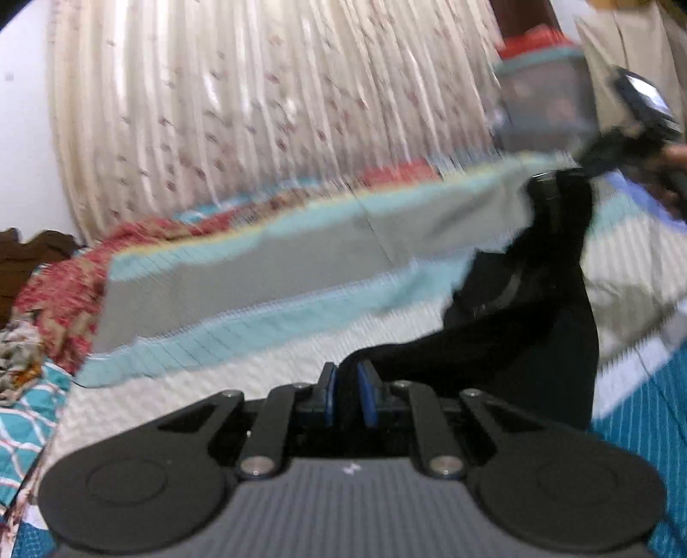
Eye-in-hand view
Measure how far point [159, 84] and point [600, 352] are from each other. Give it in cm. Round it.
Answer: Roughly 157 cm in a straight line.
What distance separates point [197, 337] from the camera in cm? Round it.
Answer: Maybe 51 cm.
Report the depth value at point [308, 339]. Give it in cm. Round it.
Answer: That's 46 cm.
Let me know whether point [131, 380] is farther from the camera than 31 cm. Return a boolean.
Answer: True
